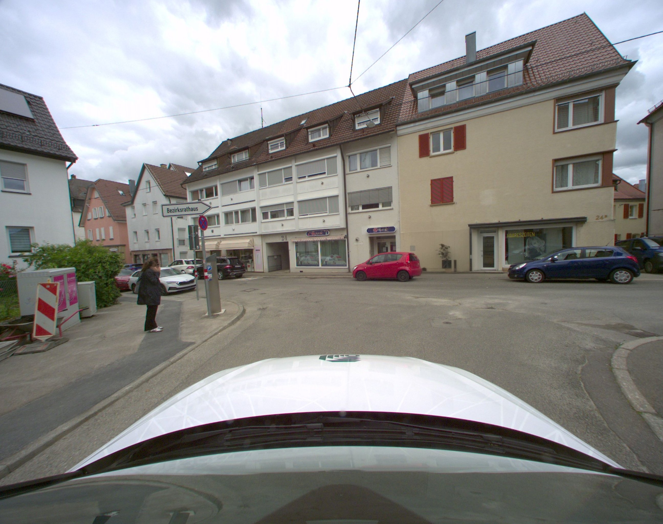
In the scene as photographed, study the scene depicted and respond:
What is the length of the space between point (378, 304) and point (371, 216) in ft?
33.8

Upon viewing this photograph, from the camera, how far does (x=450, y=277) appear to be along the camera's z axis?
13.5 metres

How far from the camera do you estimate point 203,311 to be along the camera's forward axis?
796cm

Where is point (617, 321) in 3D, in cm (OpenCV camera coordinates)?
(621, 133, 549)

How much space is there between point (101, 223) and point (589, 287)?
5153 cm

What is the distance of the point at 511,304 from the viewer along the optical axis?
711 centimetres

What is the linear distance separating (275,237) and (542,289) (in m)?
18.0

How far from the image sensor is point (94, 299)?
314 inches

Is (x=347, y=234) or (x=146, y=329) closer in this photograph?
(x=146, y=329)

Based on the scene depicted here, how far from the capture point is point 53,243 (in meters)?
12.8

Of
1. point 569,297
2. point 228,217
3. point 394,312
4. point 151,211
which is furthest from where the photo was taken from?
point 151,211

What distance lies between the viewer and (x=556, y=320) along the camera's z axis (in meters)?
5.73

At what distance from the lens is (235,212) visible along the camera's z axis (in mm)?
23498

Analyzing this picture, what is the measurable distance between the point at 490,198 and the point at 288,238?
14445 millimetres

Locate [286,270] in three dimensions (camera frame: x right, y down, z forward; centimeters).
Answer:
(-426, 86, 2113)

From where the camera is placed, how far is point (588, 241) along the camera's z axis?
12.2 meters

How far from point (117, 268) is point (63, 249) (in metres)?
3.43

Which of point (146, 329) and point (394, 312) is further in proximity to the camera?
point (394, 312)

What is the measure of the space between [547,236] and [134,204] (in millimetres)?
41313

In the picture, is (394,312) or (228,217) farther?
(228,217)

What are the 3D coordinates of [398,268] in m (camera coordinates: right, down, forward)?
(3.28, 0.39, 13.04)

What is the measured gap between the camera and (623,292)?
7.69m

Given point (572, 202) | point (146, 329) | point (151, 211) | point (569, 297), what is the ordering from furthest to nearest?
point (151, 211) > point (572, 202) > point (569, 297) > point (146, 329)
